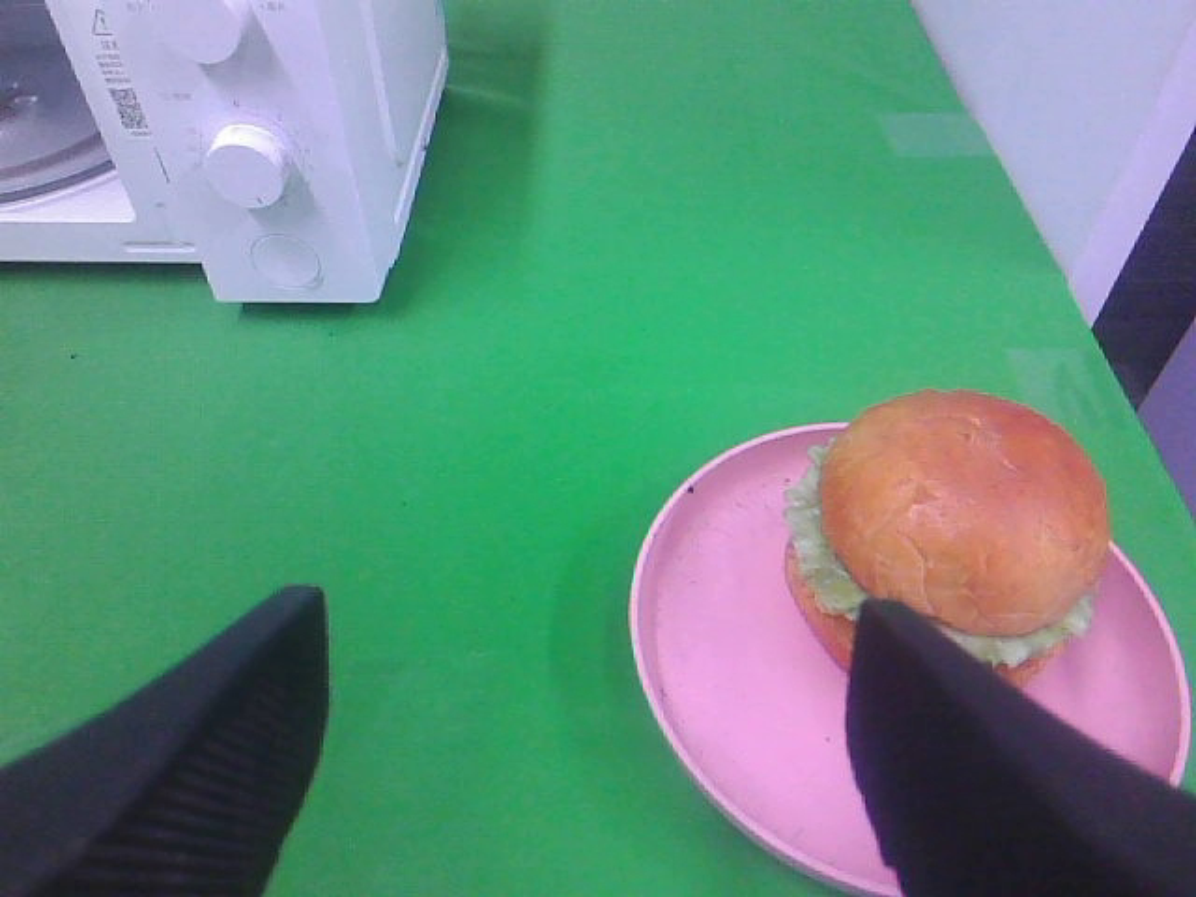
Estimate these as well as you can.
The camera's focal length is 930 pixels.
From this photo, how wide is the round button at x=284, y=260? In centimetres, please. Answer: About 3.5 centimetres, judging by the image.
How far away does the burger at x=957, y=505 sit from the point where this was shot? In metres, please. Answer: 0.319 metres or so.
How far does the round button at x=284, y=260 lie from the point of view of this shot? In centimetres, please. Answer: Somewhere near 49.6 centimetres.
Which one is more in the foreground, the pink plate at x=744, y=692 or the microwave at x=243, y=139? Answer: The pink plate, it seems.
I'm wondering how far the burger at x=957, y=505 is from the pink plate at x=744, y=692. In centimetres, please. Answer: About 11.5 centimetres apart.
